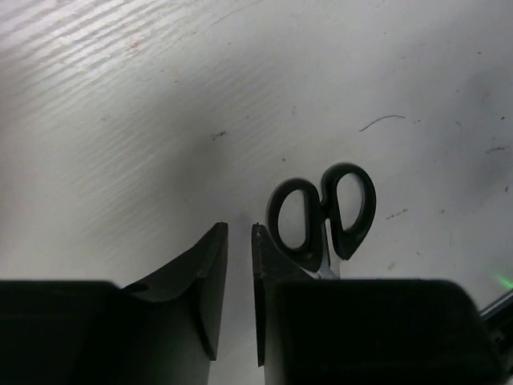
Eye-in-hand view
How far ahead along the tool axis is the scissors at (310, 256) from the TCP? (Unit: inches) About 0.3 in.
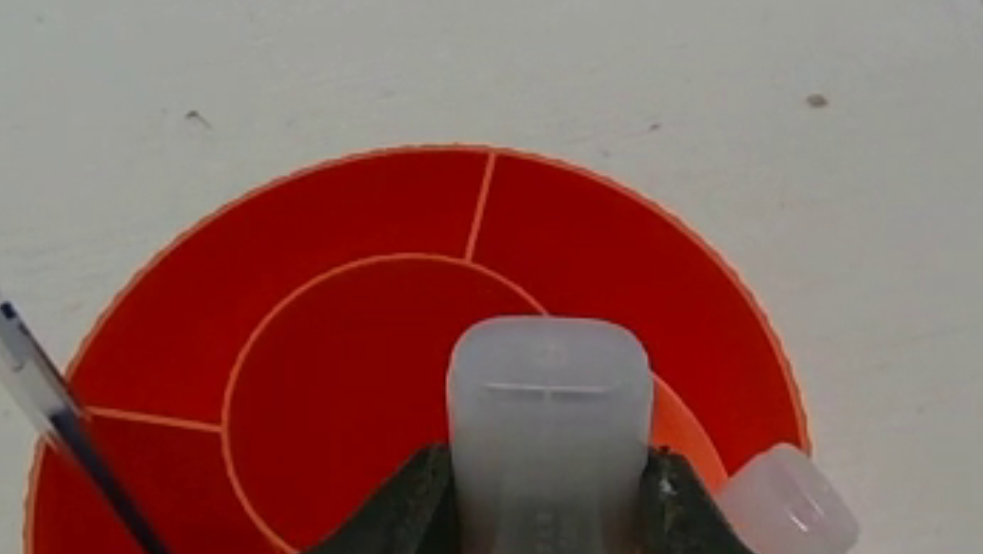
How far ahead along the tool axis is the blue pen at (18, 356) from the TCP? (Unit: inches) About 1.8 in.
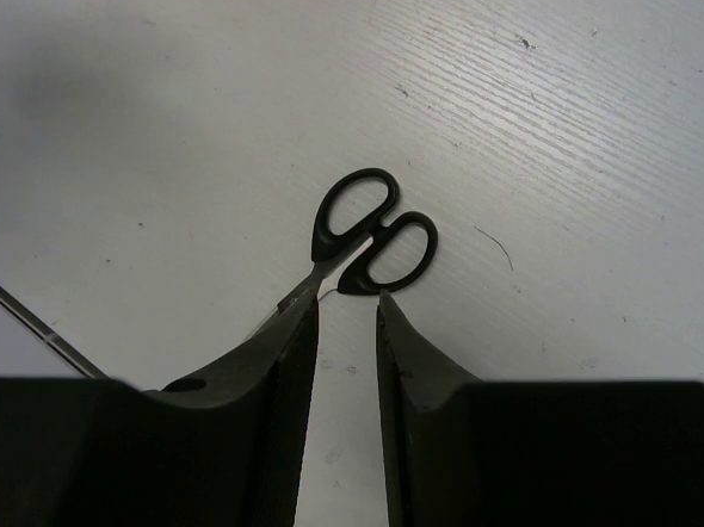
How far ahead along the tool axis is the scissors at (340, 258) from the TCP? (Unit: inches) About 2.8 in.
